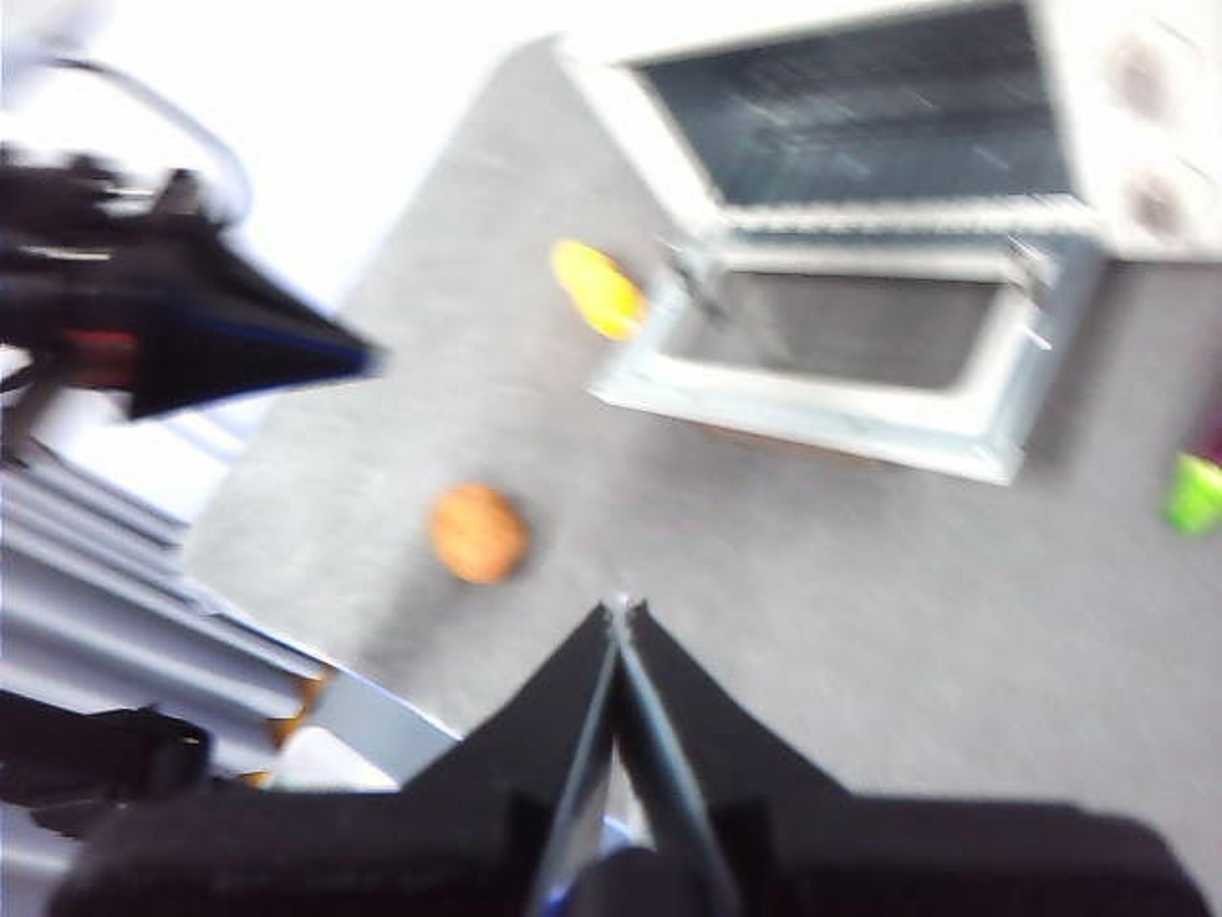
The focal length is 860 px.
the potato_width (mm): 77
the dark grey table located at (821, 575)–the potato located at (480, 533) distance (mm): 239
the dark grey table/the potato closer to camera: dark grey table
